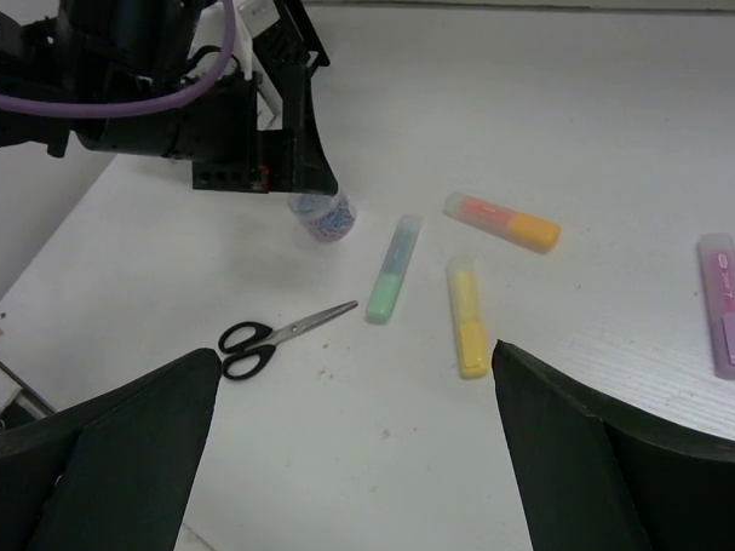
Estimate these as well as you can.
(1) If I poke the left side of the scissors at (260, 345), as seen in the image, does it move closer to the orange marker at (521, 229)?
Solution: yes
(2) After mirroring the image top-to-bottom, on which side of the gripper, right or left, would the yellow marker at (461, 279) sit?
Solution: right
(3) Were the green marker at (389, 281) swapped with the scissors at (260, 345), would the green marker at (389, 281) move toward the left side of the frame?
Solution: yes
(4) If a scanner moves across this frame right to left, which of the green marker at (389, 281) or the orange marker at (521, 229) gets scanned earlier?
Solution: the orange marker
